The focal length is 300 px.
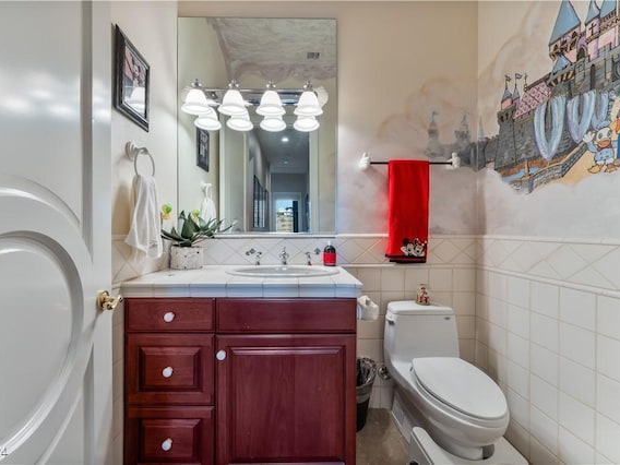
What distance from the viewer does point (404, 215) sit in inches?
70.6

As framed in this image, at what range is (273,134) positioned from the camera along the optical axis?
1.85 metres

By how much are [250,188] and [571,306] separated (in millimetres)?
1681

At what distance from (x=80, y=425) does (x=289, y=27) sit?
2120 mm

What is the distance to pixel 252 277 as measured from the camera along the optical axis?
1350 millimetres

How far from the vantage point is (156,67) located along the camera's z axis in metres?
1.50

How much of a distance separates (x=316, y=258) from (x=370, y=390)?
82 cm

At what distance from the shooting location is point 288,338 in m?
1.20

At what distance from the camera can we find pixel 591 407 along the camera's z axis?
122cm

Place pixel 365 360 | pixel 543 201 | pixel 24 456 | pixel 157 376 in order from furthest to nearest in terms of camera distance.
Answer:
pixel 365 360 > pixel 543 201 > pixel 157 376 > pixel 24 456

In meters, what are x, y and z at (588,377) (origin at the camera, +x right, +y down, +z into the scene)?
(1.10, 0.57, 1.23)

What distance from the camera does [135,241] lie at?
46.4 inches

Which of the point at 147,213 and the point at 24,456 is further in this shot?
the point at 147,213

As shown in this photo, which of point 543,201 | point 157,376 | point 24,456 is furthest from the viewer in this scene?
point 543,201

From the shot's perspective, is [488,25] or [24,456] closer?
[24,456]

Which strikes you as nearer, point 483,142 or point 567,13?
point 567,13

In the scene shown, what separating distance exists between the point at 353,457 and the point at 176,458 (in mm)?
714

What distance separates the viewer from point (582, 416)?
1.25 m

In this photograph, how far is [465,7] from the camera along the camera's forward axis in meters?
1.91

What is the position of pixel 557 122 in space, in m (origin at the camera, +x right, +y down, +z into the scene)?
(1.11, -0.50, 1.40)

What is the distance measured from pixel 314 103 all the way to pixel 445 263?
1.28m

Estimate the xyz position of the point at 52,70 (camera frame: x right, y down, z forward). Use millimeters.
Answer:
(-518, -326, 567)

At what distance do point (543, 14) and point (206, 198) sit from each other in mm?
1972
